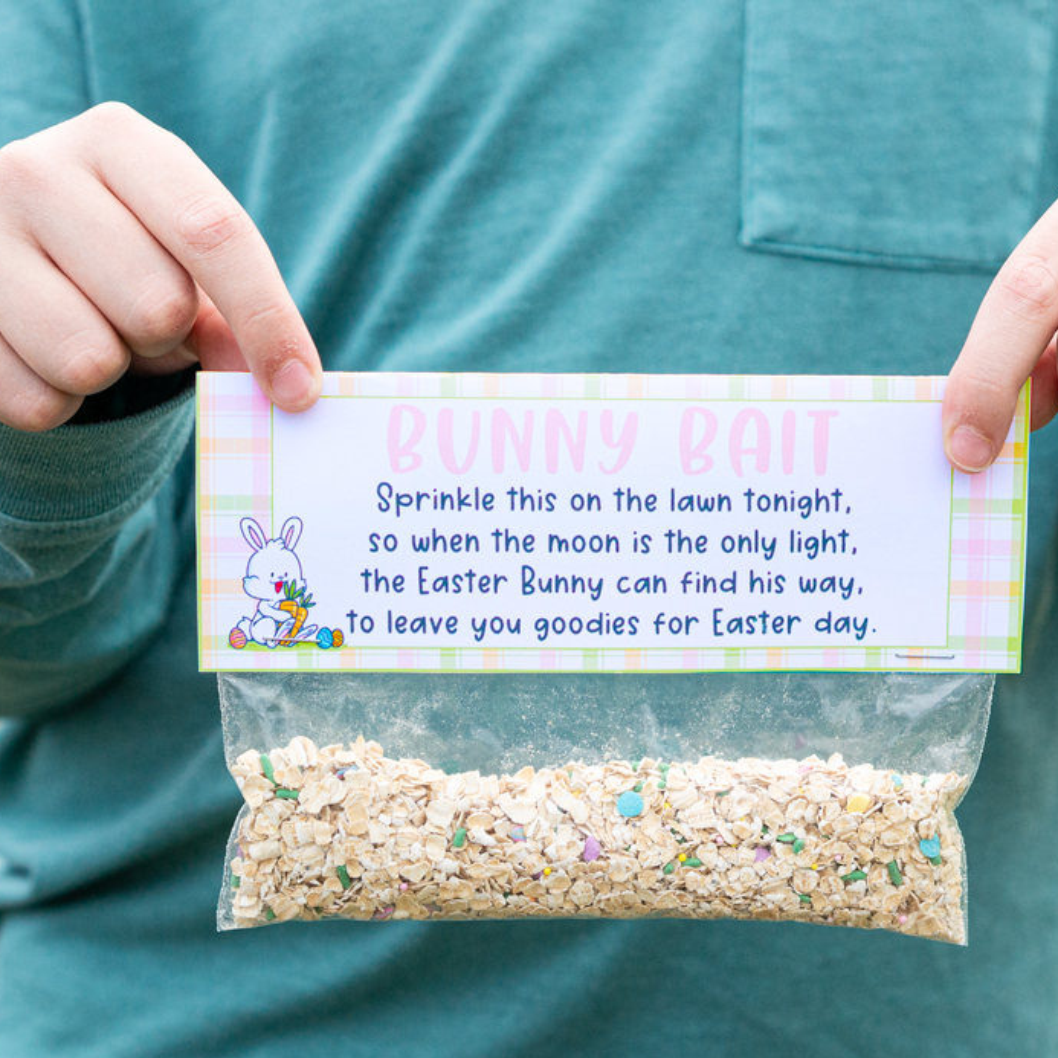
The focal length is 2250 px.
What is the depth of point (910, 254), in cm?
53.8
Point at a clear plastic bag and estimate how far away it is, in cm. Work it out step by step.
Location: (600, 794)
Edges: (243, 794), (970, 783)
Apparent size = √((970 − 243)² + (794 − 783)²) = 727 px
True size ≈ 15.7 cm
Depth = focal length × true size ÷ apparent size = 2250 × 15.7 ÷ 727 = 48.6 cm
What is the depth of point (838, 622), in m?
0.477
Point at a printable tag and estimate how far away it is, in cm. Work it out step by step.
Location: (600, 527)
Edges: (197, 519), (1019, 533)
Apparent size = √((1019 − 197)² + (533 − 519)²) = 822 px
True size ≈ 17.1 cm
Depth = focal length × true size ÷ apparent size = 2250 × 17.1 ÷ 822 = 46.8 cm
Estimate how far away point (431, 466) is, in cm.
46.6
